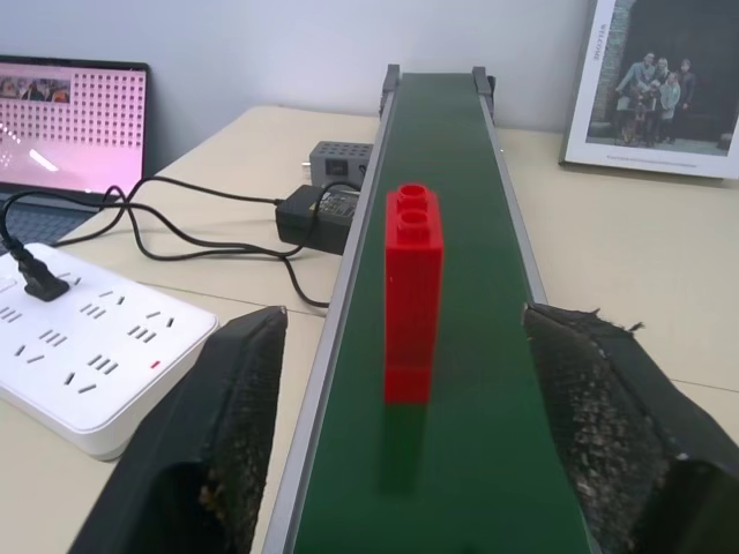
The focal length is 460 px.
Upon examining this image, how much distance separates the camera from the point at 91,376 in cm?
22.8

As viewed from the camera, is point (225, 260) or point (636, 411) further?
point (225, 260)

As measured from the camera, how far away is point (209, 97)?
2.328ft

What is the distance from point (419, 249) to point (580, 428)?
6.2 centimetres

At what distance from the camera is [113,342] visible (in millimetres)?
248

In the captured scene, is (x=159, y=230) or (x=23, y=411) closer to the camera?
(x=23, y=411)

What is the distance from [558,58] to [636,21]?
0.108m

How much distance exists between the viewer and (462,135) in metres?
0.376

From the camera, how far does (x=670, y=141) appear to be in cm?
47.2

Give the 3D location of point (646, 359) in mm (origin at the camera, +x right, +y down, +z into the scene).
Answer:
(42, 12, 69)

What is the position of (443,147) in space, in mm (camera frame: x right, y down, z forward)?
(58, -102, 352)

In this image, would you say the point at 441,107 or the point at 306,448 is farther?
the point at 441,107

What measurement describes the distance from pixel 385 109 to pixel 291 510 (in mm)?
382

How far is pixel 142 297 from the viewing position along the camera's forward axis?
0.923 ft

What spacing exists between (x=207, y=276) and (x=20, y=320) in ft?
0.389

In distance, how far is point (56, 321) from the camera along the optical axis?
264 mm

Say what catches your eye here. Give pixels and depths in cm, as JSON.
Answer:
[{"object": "red block", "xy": [412, 294], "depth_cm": 13.2}, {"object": "green conveyor", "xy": [445, 382], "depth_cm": 16.8}]

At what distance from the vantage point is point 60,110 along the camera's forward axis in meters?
0.771
